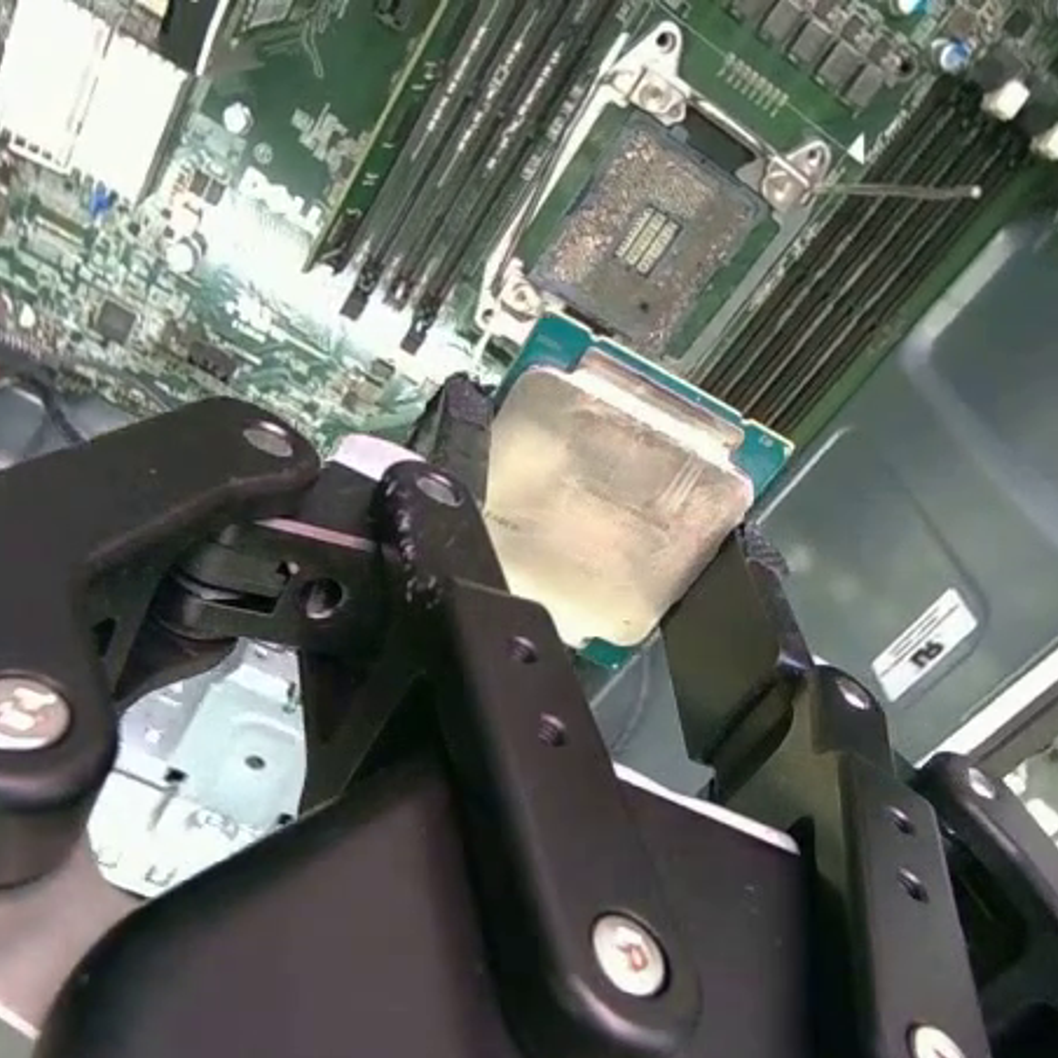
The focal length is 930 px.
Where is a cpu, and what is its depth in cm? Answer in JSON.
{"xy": [614, 481], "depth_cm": 14.2}
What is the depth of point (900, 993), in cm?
7.1
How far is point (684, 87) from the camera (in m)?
0.261
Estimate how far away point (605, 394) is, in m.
0.136
